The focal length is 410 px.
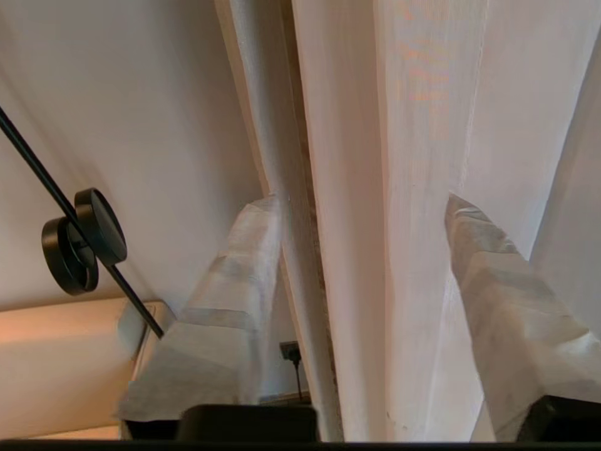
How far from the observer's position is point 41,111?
682mm

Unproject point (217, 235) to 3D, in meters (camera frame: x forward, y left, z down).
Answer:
(0.834, 0.164, 0.022)

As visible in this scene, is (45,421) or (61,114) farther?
(45,421)

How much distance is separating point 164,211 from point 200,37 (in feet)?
1.068

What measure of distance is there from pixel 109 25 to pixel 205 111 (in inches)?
6.76

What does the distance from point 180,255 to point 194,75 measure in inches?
14.65

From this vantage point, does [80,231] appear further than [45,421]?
No

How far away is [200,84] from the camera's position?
65.7cm

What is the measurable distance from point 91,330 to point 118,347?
0.203ft

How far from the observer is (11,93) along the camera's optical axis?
2.183 ft

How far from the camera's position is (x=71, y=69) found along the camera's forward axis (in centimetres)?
64.4

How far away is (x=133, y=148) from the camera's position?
0.720 m

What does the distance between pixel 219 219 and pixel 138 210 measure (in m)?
0.149

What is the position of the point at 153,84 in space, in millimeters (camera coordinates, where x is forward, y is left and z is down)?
(657, 227, -217)

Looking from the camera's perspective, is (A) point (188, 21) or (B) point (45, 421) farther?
(B) point (45, 421)

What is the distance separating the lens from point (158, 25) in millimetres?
609

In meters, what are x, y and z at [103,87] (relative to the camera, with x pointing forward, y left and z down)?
(0.659, 0.302, -0.211)

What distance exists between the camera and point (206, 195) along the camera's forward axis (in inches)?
30.59

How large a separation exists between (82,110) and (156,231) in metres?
0.251

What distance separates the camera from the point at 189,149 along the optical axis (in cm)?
72.2

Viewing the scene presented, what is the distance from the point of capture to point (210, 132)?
0.704m
